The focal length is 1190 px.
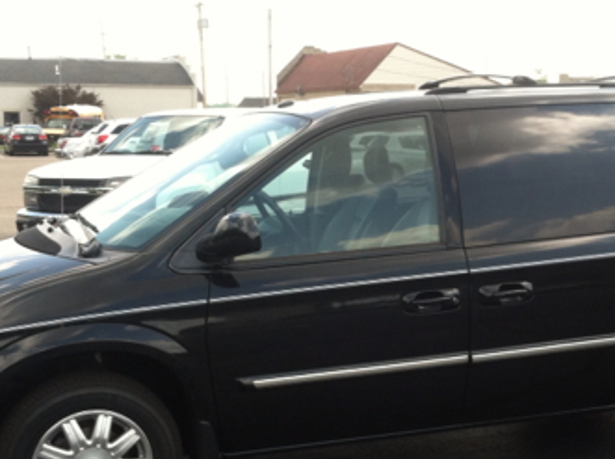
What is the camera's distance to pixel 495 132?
17.4 ft

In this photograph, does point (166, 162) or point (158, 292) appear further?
point (166, 162)

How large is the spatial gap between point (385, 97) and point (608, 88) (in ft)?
3.78

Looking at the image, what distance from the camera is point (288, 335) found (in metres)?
4.81

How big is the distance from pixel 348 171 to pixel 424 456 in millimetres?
1611

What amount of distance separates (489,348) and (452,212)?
0.60 metres

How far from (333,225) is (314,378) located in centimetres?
64

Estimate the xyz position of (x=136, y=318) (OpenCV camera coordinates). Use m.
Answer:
(-0.66, 0.35, 4.66)

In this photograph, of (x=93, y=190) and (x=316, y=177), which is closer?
(x=316, y=177)

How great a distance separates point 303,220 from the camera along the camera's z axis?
16.3 feet

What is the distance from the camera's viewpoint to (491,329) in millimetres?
5059

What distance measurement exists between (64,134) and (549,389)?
61849 mm

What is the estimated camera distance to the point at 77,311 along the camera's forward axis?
182 inches

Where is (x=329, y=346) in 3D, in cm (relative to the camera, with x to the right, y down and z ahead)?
(9, 48, 486)

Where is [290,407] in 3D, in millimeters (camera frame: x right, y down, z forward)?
(-68, 729, 4876)

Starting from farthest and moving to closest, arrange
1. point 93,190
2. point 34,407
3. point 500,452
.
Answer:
point 93,190
point 500,452
point 34,407

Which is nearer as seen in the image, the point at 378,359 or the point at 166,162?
the point at 378,359

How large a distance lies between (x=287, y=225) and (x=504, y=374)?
1149 millimetres

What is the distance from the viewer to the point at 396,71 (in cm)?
7828

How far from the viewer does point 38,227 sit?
586 cm

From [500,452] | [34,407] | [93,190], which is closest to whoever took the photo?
[34,407]

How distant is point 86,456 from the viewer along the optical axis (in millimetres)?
4640

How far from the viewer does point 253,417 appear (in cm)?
486
